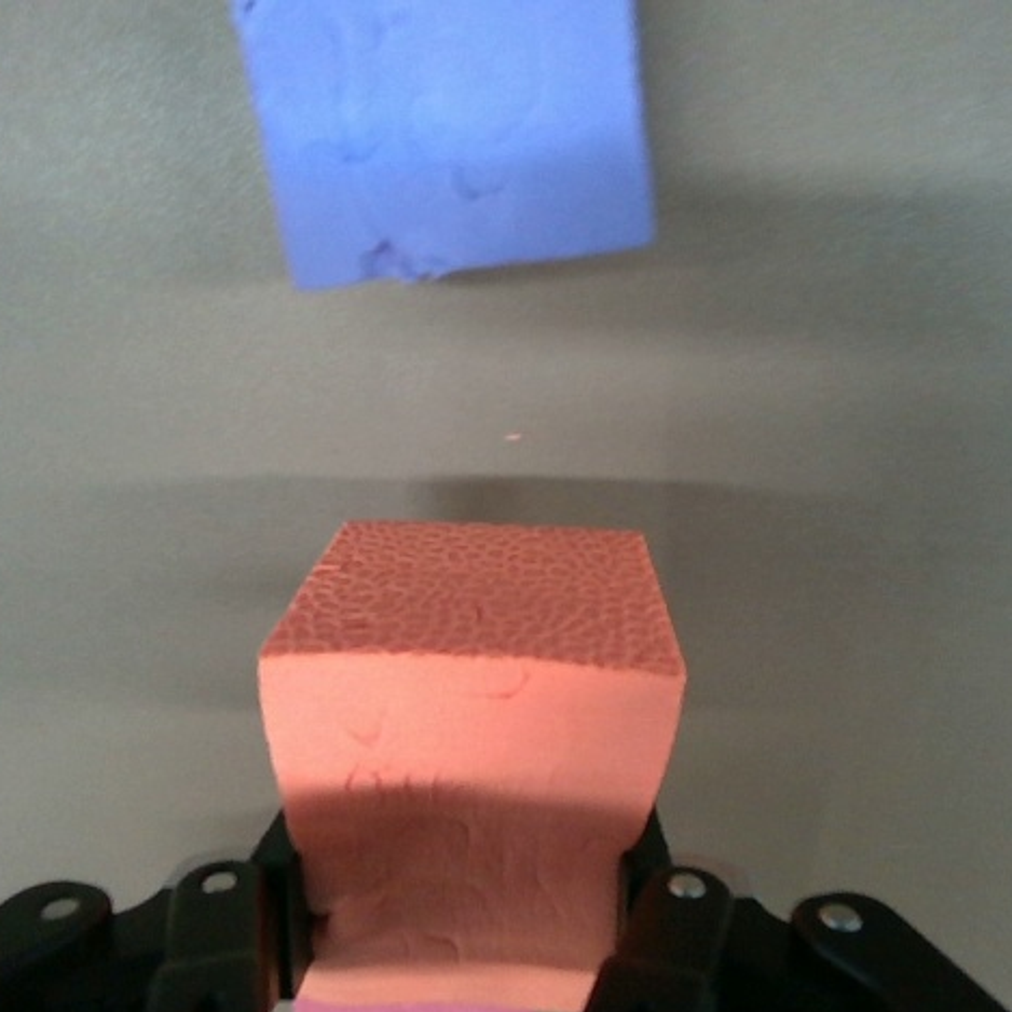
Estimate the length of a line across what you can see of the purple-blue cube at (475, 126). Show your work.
Real span ≈ 6.1 cm
Edges: (261, 146), (641, 111)
Span in pixels = √((641 − 261)² + (146 − 111)²) = 382 px
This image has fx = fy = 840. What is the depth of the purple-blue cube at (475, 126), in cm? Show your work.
Distance = focal length × real span / span in pixels = 840 × 6.1 / 382 = 13.4 cm
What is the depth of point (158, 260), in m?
0.197
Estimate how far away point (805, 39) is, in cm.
17.8
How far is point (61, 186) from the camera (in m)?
0.191
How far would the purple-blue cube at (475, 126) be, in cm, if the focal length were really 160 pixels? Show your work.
Distance = focal length × real span / span in pixels = 160 × 6.1 / 382 = 2.6 cm
